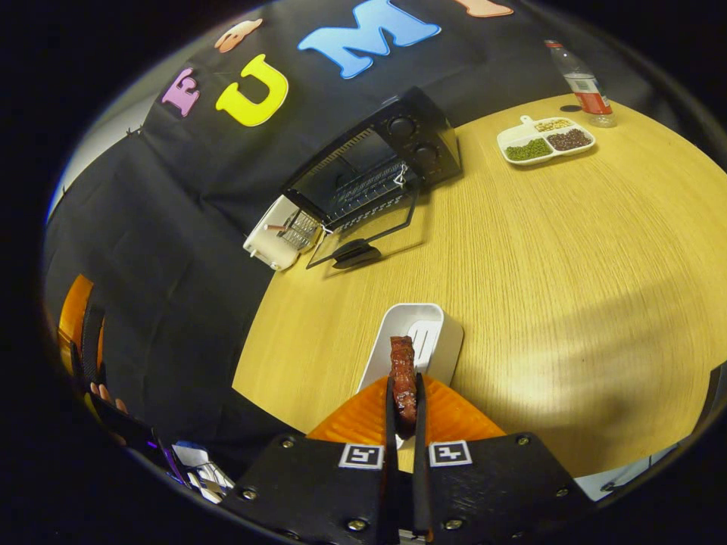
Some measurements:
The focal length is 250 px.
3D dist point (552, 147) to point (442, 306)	303 millimetres
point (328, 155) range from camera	370 millimetres
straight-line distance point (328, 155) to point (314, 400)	437 millimetres
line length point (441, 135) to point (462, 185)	101 millimetres
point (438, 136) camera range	304 millimetres
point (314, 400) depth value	304 millimetres
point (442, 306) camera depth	247 millimetres
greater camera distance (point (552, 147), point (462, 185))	Point (462, 185)
